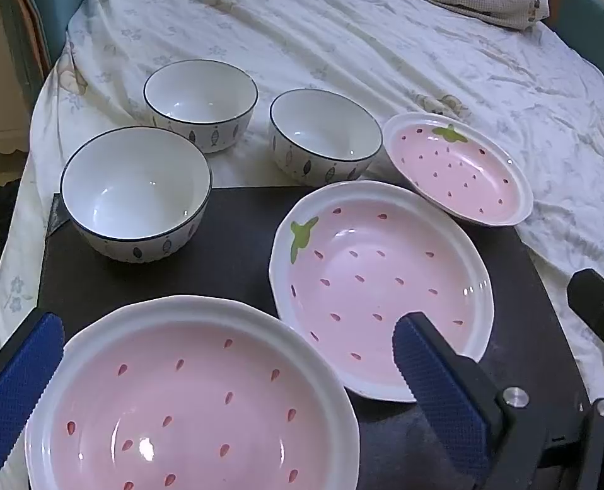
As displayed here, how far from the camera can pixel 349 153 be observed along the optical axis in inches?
16.07

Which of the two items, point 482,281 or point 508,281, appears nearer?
point 482,281

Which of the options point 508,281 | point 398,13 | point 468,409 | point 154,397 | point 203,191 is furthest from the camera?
point 398,13

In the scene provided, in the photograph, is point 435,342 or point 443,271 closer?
point 435,342

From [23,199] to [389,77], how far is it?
499 millimetres

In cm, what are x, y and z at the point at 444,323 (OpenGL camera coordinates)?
(12.2, -6.8, -31.1)

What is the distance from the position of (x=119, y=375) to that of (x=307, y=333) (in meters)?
0.130

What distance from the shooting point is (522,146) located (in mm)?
491

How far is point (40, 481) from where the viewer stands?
6.08 inches

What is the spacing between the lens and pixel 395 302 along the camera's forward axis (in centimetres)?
31.7

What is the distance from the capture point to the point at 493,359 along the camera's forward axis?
31.1 centimetres

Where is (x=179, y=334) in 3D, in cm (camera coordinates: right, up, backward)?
(-7.8, -6.0, -24.0)

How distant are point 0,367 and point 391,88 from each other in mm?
547

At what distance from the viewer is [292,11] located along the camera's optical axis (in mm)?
588

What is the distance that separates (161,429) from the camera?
0.704ft

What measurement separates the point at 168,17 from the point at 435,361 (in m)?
0.589

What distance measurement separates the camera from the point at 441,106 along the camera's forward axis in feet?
1.659

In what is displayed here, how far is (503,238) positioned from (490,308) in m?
0.133

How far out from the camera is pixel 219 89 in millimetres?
389

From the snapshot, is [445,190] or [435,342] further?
[445,190]

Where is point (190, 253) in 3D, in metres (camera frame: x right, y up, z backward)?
(-0.088, -0.007, -0.302)

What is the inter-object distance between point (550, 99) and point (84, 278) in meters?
0.840

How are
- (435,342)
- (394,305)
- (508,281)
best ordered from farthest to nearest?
(508,281), (394,305), (435,342)
